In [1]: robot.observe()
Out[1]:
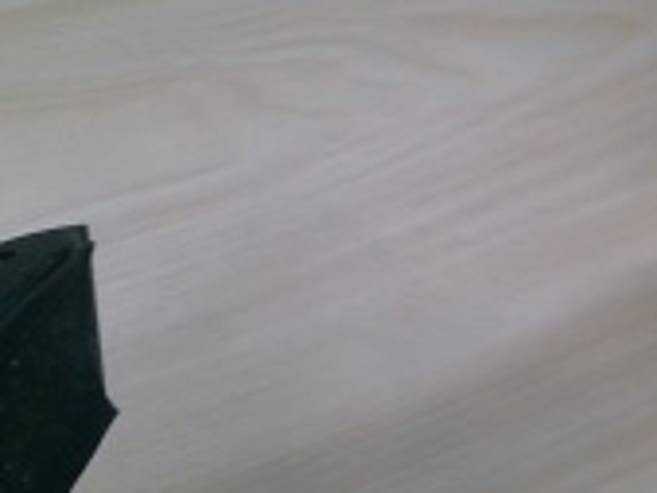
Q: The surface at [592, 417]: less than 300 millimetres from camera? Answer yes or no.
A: Yes
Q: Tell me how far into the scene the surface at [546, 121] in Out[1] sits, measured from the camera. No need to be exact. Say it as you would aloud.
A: Two hundred twenty-seven millimetres
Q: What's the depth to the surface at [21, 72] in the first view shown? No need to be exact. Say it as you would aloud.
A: Two hundred fourteen millimetres
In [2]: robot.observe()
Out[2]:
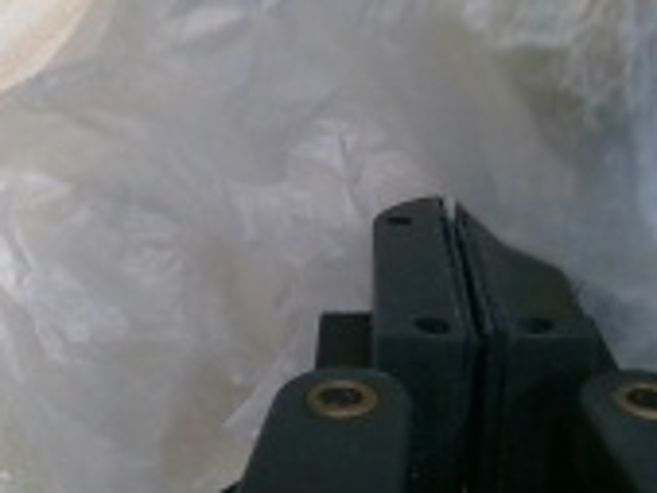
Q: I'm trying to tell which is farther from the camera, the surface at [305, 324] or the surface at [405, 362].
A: The surface at [305, 324]
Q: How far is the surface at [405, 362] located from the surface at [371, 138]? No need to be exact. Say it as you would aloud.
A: Seventy-nine millimetres
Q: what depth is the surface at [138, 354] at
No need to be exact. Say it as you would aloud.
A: One hundred thirty-five millimetres
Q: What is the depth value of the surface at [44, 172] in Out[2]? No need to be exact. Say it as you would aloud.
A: One hundred forty millimetres
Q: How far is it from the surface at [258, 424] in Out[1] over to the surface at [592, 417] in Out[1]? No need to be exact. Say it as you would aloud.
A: Seventy-eight millimetres
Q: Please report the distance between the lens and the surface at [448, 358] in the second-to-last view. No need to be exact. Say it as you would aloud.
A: One hundred ninety-five millimetres
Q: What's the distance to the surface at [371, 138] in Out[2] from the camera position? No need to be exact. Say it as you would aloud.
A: One hundred fifty-seven millimetres
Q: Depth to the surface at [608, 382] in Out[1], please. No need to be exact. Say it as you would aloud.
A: One hundred ninety-seven millimetres
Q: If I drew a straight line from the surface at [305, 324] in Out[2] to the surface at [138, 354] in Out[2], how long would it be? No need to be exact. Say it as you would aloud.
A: Twenty-nine millimetres
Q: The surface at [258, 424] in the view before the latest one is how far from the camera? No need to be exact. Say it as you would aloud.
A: One hundred eighty-three millimetres
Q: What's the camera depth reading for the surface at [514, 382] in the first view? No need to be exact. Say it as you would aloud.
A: One hundred ninety-four millimetres
